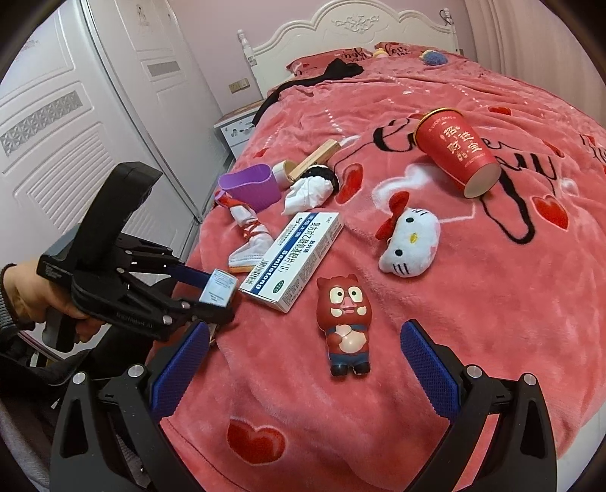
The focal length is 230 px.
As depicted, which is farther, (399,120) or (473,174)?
(399,120)

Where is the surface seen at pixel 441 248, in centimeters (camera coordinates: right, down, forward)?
(11.2, -0.6, 16.5)

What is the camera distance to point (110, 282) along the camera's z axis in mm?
125

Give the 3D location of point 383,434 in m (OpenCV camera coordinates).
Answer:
(0.056, 0.123, 0.119)

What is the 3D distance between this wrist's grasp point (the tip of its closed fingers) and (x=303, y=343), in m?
0.056

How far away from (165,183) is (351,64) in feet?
4.000

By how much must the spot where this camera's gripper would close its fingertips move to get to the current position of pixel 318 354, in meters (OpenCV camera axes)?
(0.012, 0.039, 0.039)

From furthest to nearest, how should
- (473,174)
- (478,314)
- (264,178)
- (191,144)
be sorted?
(191,144) → (264,178) → (473,174) → (478,314)

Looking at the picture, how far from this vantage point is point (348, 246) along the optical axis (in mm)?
223

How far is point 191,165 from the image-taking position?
1.204 meters

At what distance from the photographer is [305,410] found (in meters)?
0.136

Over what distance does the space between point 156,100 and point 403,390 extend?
148.5cm

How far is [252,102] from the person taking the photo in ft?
5.453

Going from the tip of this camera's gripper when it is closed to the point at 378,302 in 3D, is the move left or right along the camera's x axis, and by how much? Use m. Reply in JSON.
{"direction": "right", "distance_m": 0.061}

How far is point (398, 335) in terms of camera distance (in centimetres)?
16.0

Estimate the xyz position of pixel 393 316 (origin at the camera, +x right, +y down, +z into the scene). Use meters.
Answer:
(0.070, 0.046, 0.166)

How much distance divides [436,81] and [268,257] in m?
0.865

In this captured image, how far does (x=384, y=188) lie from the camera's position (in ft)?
0.740

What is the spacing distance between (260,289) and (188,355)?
115mm

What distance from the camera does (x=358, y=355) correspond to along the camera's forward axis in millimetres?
144

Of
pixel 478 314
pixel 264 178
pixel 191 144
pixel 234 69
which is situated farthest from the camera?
pixel 234 69

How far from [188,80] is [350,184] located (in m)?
1.770

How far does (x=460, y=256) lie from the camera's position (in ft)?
0.497

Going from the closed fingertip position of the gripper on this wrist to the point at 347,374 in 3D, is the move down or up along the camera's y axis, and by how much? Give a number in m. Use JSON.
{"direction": "down", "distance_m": 0.051}

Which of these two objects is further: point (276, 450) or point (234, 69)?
point (234, 69)

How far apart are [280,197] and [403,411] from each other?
0.977ft
